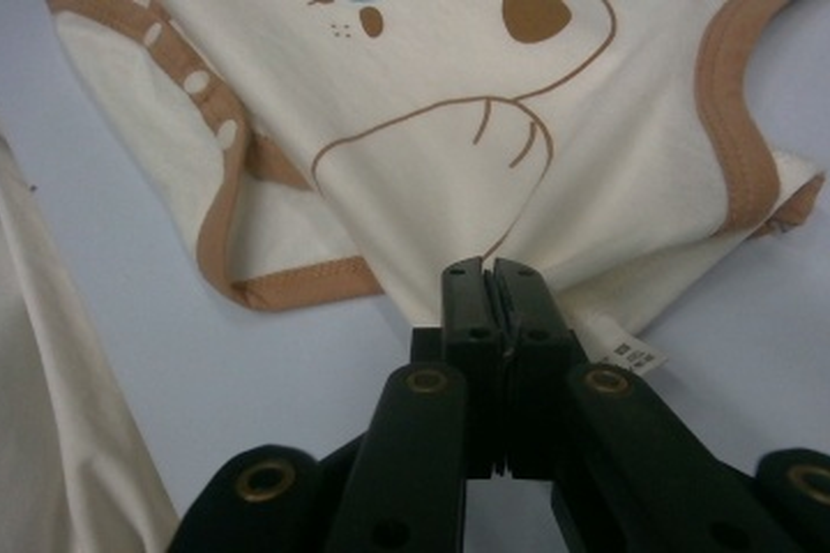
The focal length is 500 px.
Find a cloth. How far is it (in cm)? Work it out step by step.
Location: (372, 141)
Opposite edges: (153, 179), (819, 179)
Span in the image = 819 - 153 = 666 px
True span ≈ 18.1 cm
Distance from the camera = focal length * true span / span in the image = 500 * 18.1 / 666 = 13.6 cm
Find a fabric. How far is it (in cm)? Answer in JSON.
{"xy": [56, 489], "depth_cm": 14.8}
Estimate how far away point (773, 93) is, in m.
0.136
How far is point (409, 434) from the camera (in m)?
0.061
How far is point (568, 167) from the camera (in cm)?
11.2
